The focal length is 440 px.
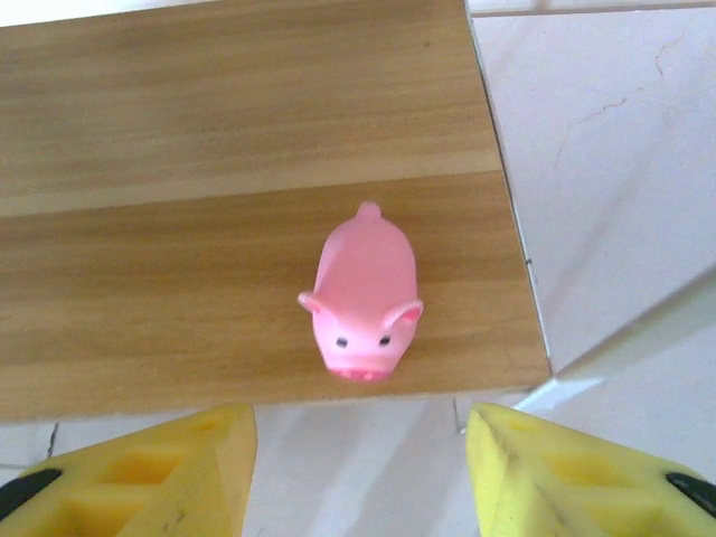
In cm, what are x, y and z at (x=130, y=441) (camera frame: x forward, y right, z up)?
(7.2, -3.7, -2.9)

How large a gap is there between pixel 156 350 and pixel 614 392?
0.271 metres

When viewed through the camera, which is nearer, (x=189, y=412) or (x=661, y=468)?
(x=661, y=468)

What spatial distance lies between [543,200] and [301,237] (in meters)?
0.248

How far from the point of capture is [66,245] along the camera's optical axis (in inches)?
6.53

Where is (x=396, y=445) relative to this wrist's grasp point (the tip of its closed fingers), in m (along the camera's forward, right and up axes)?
(0.182, 0.024, -0.078)

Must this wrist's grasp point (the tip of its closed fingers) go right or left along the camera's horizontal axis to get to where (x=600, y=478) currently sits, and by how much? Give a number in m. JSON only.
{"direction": "right", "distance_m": 0.037}

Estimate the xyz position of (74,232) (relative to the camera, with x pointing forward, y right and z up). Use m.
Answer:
(0.168, -0.109, 0.014)

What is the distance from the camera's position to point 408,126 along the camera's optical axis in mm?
174

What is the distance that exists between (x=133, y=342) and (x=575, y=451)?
13.4cm

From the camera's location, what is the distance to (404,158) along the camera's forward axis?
168 millimetres

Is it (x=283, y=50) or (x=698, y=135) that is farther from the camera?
(x=698, y=135)

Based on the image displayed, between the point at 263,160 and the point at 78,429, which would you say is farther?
the point at 78,429

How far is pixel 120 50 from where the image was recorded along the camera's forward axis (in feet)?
0.690

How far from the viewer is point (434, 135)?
171 mm

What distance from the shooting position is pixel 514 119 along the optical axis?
1.224 feet

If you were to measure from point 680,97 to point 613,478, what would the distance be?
0.421m

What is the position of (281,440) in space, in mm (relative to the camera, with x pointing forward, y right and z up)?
(283, -48, -111)

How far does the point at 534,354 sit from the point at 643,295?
0.222 metres

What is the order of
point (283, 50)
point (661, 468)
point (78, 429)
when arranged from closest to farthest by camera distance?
point (661, 468) → point (283, 50) → point (78, 429)

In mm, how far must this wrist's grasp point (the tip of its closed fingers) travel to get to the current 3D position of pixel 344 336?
30

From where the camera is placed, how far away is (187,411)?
13.9 cm

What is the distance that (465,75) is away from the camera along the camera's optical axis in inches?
7.18

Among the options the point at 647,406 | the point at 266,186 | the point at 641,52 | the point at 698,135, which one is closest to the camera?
the point at 266,186

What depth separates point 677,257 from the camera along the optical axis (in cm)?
31.0

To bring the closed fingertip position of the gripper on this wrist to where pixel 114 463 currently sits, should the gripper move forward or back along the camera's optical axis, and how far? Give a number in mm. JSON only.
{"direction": "back", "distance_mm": 26}

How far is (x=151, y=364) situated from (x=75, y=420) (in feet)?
0.097
